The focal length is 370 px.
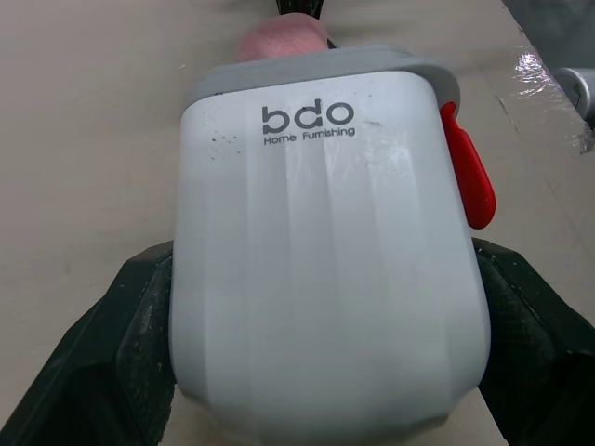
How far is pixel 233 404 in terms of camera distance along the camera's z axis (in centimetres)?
6.0

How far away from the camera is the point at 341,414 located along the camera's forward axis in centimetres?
5.8

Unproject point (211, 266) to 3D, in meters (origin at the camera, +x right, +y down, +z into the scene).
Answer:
(-0.016, 0.008, 0.066)

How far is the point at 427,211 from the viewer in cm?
6.7

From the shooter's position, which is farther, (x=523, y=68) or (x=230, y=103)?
(x=523, y=68)

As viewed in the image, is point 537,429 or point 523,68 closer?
point 537,429

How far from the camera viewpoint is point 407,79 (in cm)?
7.9

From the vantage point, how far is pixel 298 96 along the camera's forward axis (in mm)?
78

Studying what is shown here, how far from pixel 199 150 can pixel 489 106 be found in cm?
14.6

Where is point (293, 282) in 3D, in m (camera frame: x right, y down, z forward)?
(-0.001, 0.010, 0.063)

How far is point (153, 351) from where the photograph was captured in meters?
0.067

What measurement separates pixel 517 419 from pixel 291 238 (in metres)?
0.053

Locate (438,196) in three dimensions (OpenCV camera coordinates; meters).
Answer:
(0.026, -0.005, 0.069)

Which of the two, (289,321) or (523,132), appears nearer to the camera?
(289,321)

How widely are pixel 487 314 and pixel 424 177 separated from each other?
0.088 feet

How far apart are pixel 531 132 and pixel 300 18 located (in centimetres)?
11.7

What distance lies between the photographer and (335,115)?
74 millimetres

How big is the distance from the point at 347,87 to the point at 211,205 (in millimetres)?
38

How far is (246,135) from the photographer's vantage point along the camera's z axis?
7.5 cm

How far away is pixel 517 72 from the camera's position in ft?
0.575

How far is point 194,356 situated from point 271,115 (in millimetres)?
49
